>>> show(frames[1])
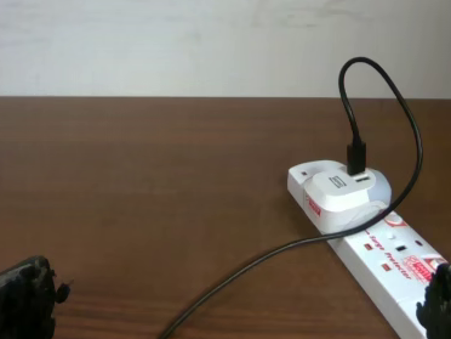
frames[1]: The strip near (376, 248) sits 243 millimeters from the gripper's fingertips.
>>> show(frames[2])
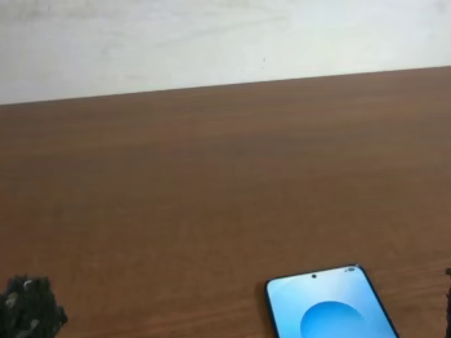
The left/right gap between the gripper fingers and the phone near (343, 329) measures 59 millimeters right.
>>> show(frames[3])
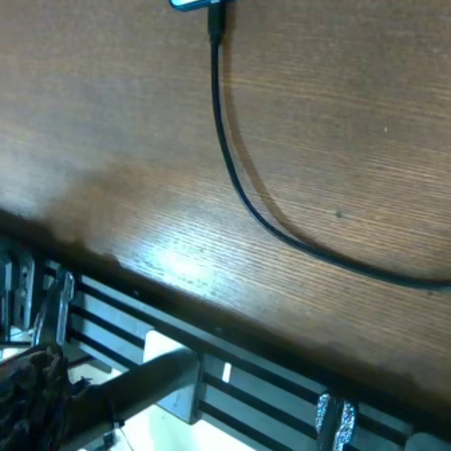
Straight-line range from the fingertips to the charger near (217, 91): 219 millimeters.
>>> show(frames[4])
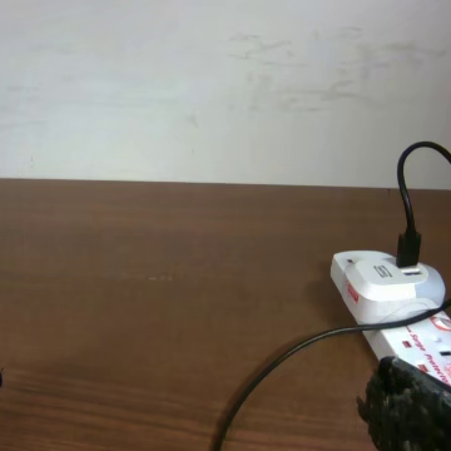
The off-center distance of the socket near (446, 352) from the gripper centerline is 188 millimeters right.
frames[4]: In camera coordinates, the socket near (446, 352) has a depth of 287 millimeters.
